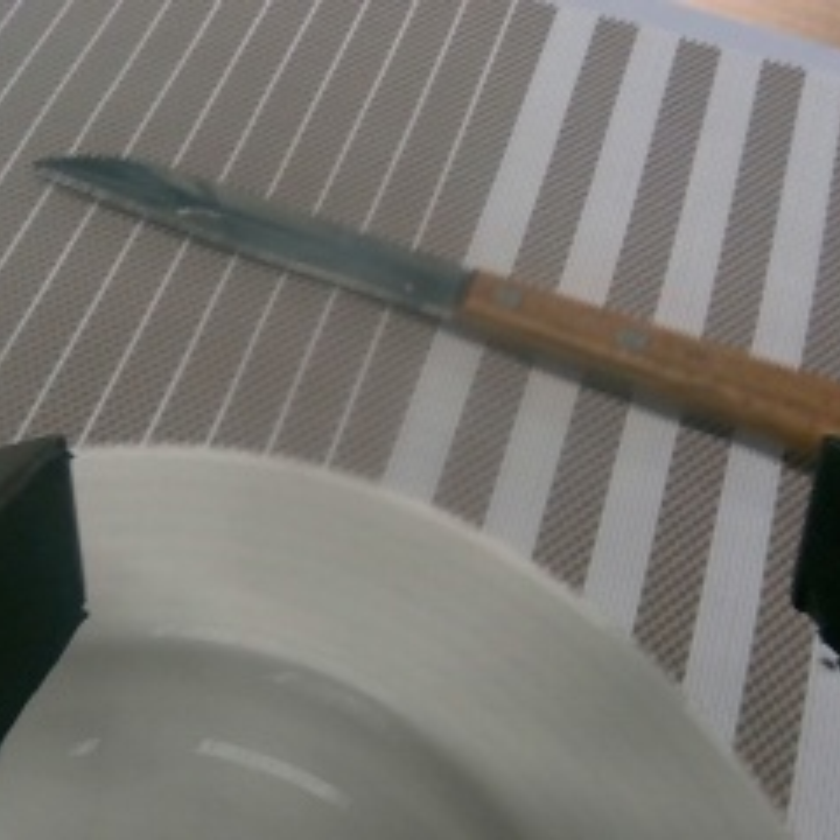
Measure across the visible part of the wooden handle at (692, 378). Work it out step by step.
Real span ≈ 1.4 cm
Edges: (684, 406), (704, 343)
Span in the image = √((704 - 684)² + (406 - 343)²) = 66 px
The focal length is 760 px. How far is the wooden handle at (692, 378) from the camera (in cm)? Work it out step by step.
Distance = focal length × real span / span in the image = 760 × 1.4 / 66 = 16.1 cm
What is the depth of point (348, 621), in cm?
11.8
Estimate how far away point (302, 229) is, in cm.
17.8
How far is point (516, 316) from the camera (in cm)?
16.1
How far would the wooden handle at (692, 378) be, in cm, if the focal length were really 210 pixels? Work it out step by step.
Distance = focal length × real span / span in the image = 210 × 1.4 / 66 = 4.5 cm
